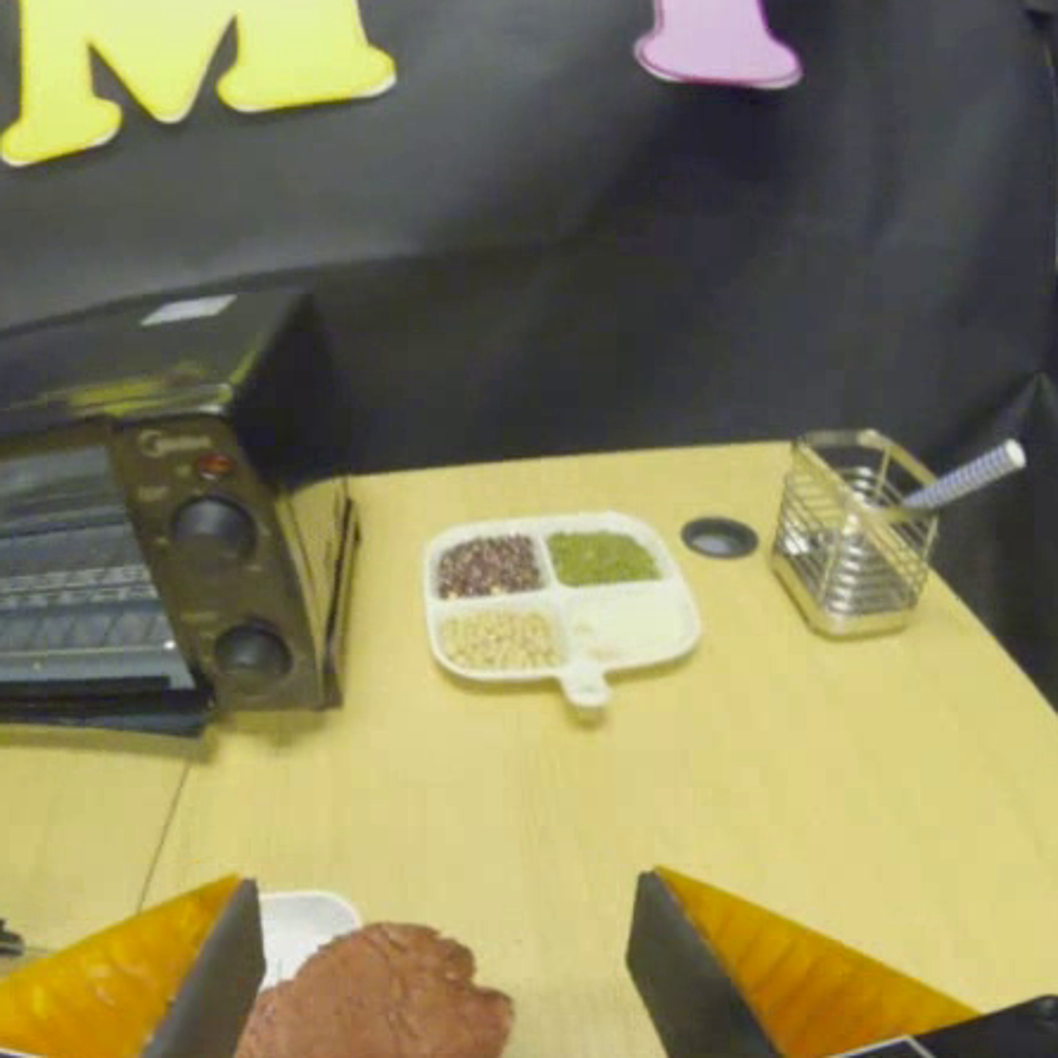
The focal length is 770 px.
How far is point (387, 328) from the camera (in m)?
0.646
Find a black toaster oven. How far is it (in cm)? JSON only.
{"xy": [48, 544], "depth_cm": 49.7}
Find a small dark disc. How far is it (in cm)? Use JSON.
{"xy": [719, 537], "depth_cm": 50.7}
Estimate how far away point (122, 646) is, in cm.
37.6
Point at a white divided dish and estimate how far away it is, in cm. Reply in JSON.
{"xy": [653, 622], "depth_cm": 42.9}
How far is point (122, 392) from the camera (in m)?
0.301
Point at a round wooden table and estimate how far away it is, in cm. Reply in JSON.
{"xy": [855, 793], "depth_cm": 32.2}
